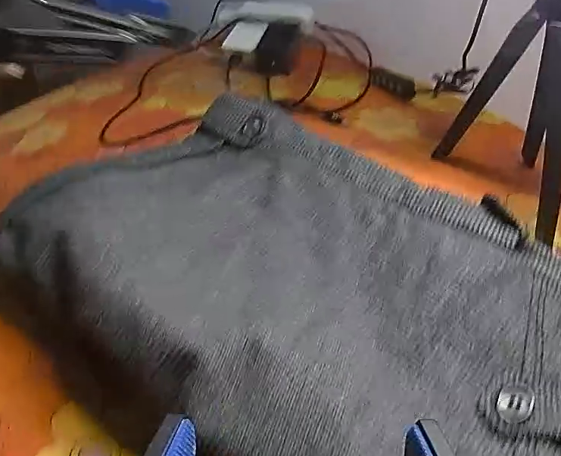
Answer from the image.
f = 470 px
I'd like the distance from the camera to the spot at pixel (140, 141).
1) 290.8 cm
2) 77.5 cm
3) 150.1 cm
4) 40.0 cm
4) 40.0 cm
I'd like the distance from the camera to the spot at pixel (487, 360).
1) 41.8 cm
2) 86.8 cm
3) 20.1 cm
3) 20.1 cm
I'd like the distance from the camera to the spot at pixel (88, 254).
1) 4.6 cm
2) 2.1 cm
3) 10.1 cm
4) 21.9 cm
4) 21.9 cm
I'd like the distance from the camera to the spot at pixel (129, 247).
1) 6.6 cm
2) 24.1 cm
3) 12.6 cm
2) 24.1 cm
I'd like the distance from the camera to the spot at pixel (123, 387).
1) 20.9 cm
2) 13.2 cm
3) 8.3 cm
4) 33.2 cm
1) 20.9 cm
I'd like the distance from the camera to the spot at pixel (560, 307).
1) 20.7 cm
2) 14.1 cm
1) 20.7 cm
